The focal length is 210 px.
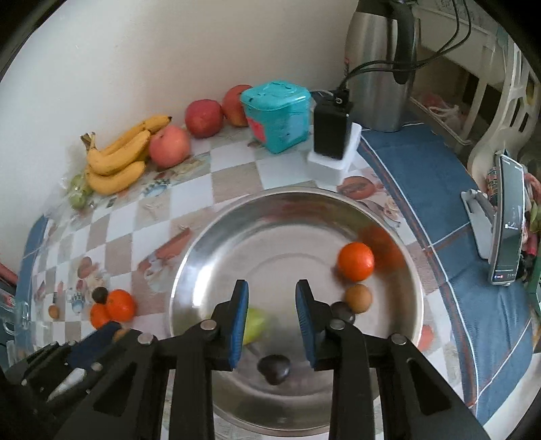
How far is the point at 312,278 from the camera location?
0.199 metres

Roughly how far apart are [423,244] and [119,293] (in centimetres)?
36.0

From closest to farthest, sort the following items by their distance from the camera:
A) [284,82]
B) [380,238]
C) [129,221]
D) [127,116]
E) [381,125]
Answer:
[380,238], [284,82], [129,221], [381,125], [127,116]

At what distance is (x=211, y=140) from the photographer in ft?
1.108

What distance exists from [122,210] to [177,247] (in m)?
0.154

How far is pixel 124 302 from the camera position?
18.7cm

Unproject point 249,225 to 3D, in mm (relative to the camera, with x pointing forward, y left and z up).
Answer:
(224, 22, 8)

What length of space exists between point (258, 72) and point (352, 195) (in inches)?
12.55

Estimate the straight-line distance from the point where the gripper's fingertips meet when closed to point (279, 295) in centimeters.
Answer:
7.2

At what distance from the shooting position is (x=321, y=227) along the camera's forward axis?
218mm

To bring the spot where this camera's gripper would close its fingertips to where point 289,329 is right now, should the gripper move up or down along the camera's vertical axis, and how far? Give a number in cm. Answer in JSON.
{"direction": "down", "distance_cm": 5.3}

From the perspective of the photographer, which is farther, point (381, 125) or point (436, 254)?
point (381, 125)

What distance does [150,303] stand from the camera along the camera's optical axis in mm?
208

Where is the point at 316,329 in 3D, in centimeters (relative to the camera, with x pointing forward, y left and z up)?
(7.6, -1.9, -3.9)

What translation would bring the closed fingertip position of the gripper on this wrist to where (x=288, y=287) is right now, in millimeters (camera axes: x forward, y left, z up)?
(70, -17, -17)

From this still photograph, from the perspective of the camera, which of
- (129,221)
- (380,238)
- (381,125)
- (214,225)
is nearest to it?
(380,238)

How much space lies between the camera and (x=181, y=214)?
260mm

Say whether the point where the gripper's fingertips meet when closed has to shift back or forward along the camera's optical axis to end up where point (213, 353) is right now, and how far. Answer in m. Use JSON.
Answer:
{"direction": "back", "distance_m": 0.064}

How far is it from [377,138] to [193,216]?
12.18 inches

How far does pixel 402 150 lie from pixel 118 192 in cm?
51.0

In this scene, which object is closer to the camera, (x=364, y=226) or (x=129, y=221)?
(x=364, y=226)

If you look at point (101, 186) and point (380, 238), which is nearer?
point (380, 238)

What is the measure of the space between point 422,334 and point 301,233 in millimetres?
174

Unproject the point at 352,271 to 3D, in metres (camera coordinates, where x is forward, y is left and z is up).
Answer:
(0.171, -0.073, -0.034)

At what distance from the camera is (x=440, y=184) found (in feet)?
0.747

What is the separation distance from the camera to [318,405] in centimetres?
13.0

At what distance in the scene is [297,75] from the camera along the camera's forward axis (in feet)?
1.146
